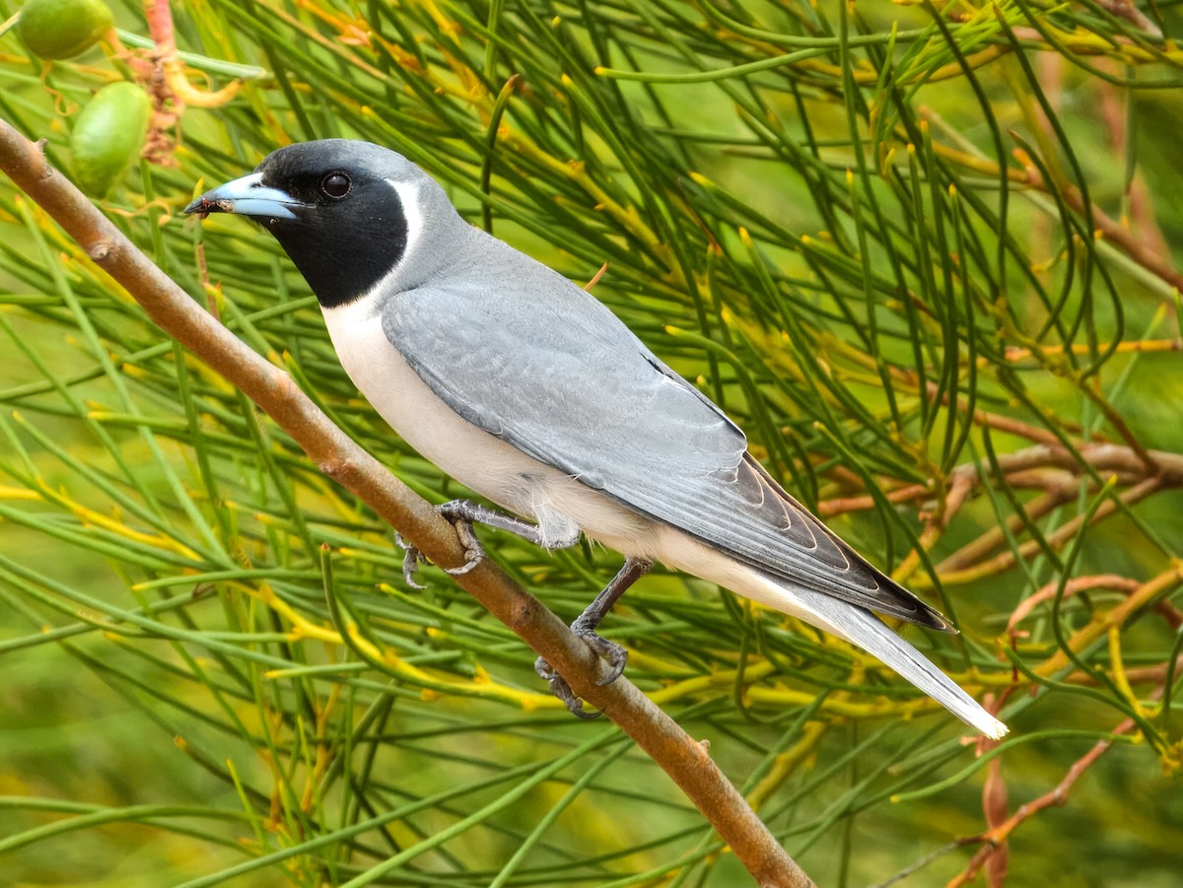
End to end, the bird near <557, 404> spans about 18.5cm.
To grasp the bird near <557, 404>, the gripper must open about 6.5cm.
